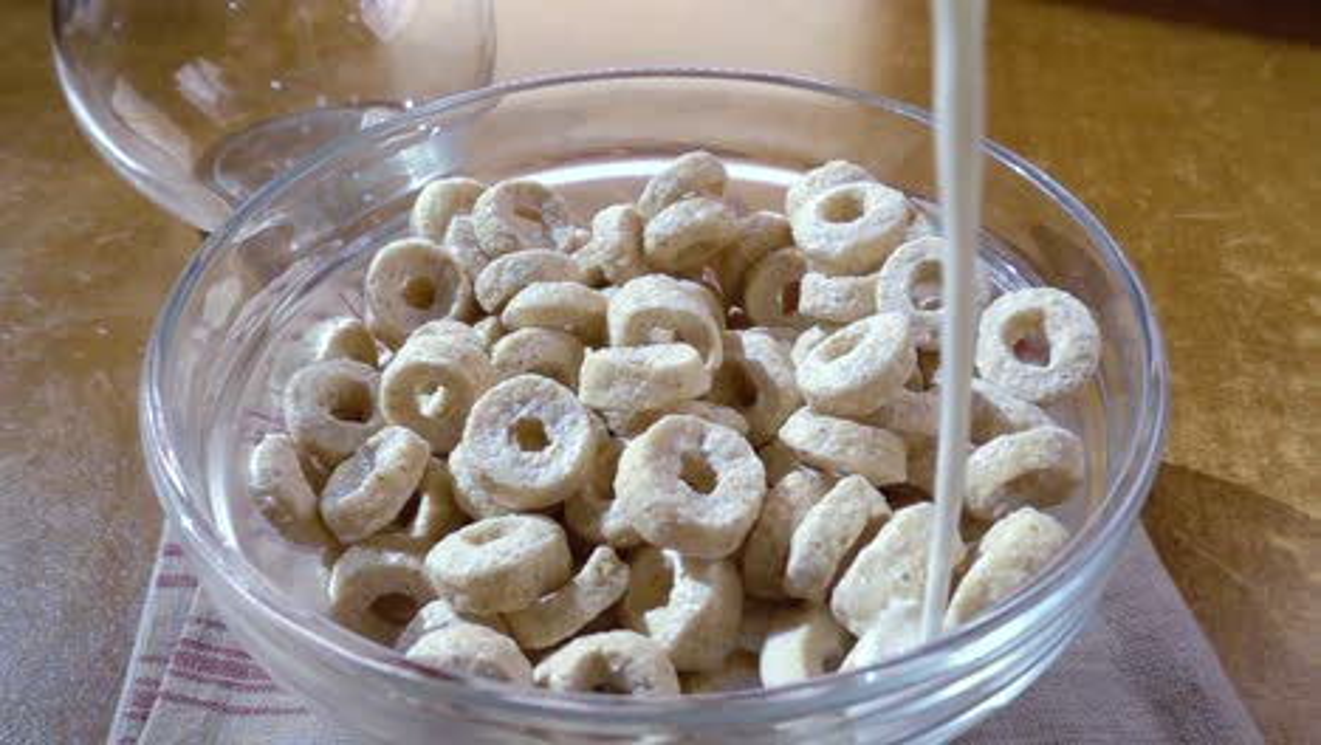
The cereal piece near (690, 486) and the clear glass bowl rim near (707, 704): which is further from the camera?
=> The cereal piece is the more distant one.
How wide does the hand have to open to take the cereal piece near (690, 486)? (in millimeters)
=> It's about 17 mm across.
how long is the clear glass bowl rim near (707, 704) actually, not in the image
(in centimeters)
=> Roughly 11.4 cm at its longest.
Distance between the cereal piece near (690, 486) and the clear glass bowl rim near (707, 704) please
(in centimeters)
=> I'd say 4.5 cm.
